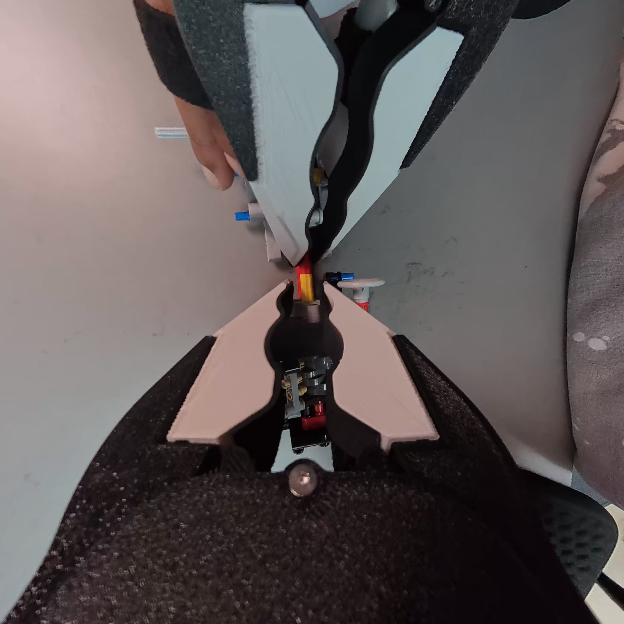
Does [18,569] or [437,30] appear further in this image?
[18,569]

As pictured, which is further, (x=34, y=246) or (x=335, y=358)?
(x=34, y=246)

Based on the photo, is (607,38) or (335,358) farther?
(607,38)

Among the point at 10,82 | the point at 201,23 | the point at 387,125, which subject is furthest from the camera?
the point at 10,82

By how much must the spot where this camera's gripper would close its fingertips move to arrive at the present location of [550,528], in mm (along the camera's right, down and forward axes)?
(205, 201, 73)

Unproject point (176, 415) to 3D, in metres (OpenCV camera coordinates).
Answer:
(-0.035, 0.027, 0.068)

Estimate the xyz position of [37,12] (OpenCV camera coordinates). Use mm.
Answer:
(-135, -148, 129)

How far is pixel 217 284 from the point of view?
0.547 feet

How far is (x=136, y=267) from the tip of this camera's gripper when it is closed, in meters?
0.106

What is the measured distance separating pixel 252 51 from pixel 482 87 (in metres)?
0.188

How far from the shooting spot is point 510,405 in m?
0.221

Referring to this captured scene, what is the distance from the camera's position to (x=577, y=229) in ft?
0.640

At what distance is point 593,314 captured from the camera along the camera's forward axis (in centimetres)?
19.0

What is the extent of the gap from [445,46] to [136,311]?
18.6 cm

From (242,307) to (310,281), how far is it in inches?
2.04

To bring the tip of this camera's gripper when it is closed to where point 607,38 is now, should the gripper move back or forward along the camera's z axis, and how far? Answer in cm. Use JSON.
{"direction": "forward", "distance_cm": 2.6}

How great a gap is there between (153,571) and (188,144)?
181 mm

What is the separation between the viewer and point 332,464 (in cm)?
20.3

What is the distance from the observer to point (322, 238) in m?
0.134

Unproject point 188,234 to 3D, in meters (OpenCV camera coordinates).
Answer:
(-0.075, -0.047, 0.159)

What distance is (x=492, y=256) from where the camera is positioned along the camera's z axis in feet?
0.639

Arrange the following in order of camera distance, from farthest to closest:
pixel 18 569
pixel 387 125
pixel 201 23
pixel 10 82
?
pixel 18 569
pixel 10 82
pixel 387 125
pixel 201 23

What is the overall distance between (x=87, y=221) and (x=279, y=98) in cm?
14.1

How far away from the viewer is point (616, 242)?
0.567 ft

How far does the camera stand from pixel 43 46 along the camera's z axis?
0.433 feet

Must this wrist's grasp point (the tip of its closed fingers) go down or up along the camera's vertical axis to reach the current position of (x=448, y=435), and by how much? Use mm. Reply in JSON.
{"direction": "down", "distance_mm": 45}

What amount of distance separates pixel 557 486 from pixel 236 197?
0.358 meters
